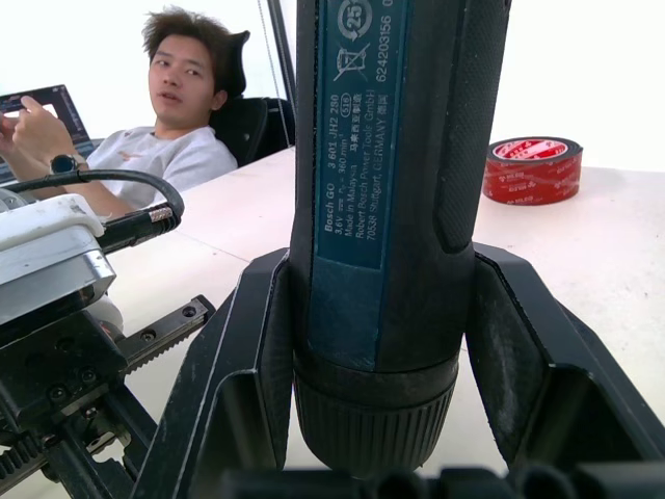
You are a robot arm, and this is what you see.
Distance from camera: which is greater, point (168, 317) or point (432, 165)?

Point (168, 317).

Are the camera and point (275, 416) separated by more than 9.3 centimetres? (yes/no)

No.

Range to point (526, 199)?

41.3 centimetres.

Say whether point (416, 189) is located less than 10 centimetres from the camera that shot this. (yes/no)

Yes.

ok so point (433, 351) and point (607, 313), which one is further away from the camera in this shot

Point (607, 313).

